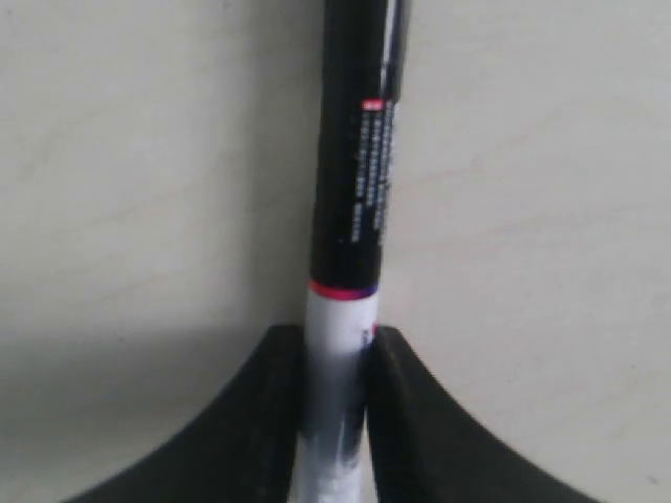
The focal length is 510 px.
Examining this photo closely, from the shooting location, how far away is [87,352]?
0.399 feet

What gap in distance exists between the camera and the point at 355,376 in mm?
106

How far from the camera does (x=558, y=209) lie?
4.27 inches

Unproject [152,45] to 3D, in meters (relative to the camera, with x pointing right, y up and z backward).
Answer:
(-0.034, 0.034, -0.097)

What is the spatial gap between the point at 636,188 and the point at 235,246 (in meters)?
0.084

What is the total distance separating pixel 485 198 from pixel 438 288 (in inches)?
0.89

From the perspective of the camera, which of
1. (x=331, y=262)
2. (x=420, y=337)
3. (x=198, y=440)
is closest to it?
(x=198, y=440)

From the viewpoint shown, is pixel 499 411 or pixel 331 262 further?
pixel 499 411

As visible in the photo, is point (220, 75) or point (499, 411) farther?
point (499, 411)

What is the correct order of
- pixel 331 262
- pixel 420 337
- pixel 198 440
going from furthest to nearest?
pixel 420 337 > pixel 331 262 > pixel 198 440

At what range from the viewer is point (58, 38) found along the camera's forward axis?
9.7 centimetres

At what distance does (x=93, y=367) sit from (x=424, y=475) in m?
0.090

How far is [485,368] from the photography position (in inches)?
4.84

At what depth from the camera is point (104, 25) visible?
3.78 inches

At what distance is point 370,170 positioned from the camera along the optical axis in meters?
0.092

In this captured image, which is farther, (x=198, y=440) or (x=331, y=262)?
(x=331, y=262)

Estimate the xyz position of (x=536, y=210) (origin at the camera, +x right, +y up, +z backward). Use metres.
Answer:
(0.042, 0.004, -0.108)

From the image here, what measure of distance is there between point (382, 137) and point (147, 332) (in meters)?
0.071

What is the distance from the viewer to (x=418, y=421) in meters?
0.079

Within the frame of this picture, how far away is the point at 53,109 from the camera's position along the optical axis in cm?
10.2

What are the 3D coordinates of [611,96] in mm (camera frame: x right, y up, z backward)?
(53, 25, -100)

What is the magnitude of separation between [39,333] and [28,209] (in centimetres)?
3.1

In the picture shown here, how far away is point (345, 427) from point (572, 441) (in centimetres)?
6.3
